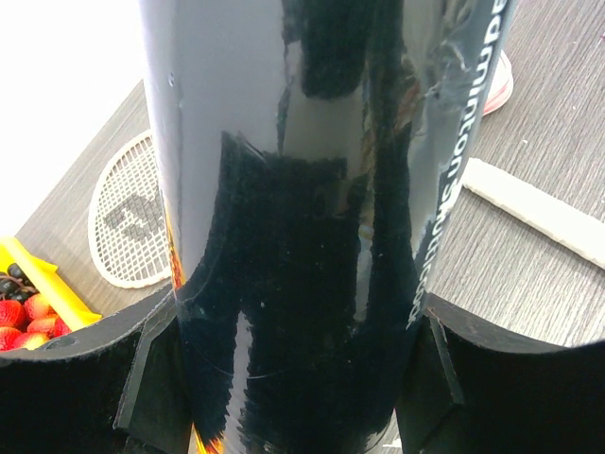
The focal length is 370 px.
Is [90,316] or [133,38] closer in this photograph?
[90,316]

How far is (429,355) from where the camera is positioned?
8.7cm

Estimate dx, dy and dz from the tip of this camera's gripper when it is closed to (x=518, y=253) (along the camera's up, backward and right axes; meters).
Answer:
(0.000, -0.138, 0.171)

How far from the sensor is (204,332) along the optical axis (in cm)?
8.1

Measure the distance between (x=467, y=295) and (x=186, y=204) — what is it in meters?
0.273

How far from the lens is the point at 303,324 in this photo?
0.237ft

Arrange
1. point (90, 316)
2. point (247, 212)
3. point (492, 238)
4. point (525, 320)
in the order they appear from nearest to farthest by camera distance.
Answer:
point (247, 212) < point (525, 320) < point (492, 238) < point (90, 316)

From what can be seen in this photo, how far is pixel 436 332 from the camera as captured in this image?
8.4 cm

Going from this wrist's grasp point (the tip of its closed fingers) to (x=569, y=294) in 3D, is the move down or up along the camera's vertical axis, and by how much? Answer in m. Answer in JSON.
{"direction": "down", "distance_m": 0.029}

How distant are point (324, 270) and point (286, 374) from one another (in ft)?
0.090

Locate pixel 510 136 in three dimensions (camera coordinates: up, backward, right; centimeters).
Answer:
(8.3, -32.9, 18.5)

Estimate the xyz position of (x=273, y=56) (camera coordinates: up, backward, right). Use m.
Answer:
(0.024, -0.051, -0.004)

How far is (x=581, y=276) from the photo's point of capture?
0.870ft

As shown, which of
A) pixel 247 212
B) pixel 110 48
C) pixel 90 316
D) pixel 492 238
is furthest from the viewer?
pixel 110 48

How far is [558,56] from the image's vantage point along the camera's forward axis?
0.344 meters

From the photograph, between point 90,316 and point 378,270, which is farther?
point 90,316

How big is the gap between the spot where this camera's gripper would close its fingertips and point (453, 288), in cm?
19.3

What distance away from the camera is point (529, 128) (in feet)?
1.070

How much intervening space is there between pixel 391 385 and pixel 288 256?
5.1 cm

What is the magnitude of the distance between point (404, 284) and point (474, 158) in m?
0.278

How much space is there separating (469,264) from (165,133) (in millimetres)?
285

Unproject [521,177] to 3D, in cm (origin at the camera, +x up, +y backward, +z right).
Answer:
(4.4, -31.1, 18.4)

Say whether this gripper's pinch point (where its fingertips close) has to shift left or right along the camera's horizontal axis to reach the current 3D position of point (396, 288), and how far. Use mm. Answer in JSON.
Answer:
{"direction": "right", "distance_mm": 22}

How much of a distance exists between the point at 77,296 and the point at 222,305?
1.519 feet

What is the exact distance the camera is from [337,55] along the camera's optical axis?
50 mm

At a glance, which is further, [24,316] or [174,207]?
[24,316]

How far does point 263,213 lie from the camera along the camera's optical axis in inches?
2.44
